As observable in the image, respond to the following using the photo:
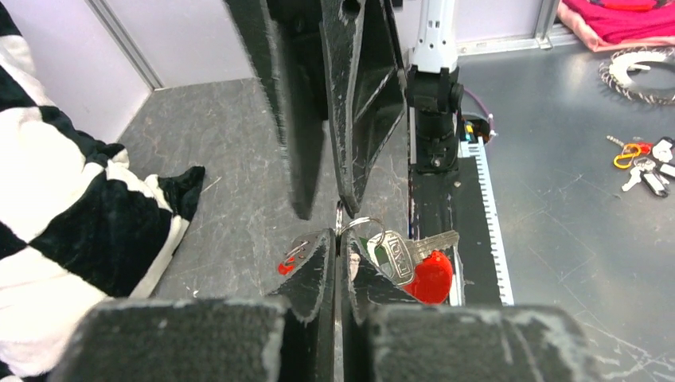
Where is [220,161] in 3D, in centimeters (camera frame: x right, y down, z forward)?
(-25.5, -6.3, 71.8)

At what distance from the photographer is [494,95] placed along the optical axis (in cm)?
68.6

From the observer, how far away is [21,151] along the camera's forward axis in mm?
443

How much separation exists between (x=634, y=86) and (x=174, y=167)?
90.4cm

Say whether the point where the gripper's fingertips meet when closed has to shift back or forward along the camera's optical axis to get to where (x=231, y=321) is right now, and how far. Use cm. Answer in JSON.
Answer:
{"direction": "back", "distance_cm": 11.7}

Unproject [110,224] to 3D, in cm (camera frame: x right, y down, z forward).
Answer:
(-32.6, 4.5, 47.8)

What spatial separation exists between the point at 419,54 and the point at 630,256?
39.5cm

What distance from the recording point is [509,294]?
1.461ft

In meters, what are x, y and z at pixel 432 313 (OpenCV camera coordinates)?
(0.009, 0.012, 0.033)

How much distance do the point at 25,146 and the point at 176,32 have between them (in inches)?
21.48

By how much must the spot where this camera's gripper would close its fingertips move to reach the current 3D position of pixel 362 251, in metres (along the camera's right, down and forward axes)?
(0.009, 0.001, -0.033)

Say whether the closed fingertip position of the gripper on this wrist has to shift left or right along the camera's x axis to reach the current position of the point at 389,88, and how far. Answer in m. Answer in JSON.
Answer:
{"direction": "right", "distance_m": 0.026}

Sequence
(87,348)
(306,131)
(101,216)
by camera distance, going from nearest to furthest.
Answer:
(87,348), (306,131), (101,216)

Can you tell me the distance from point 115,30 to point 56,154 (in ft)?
1.815

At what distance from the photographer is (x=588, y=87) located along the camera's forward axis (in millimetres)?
647

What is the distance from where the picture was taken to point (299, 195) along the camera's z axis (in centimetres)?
15.0

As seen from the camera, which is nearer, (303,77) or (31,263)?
(303,77)

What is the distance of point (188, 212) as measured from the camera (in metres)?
0.628

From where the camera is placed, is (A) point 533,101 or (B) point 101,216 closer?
(B) point 101,216

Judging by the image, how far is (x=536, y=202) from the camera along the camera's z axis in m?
0.520

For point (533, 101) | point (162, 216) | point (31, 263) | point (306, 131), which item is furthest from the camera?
point (533, 101)

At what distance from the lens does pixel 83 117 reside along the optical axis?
78.6 centimetres

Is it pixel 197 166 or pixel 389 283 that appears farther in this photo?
pixel 197 166

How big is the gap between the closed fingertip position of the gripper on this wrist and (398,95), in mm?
82

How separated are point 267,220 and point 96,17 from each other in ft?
2.304

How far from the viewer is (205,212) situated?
638 millimetres

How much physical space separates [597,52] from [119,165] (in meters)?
0.959
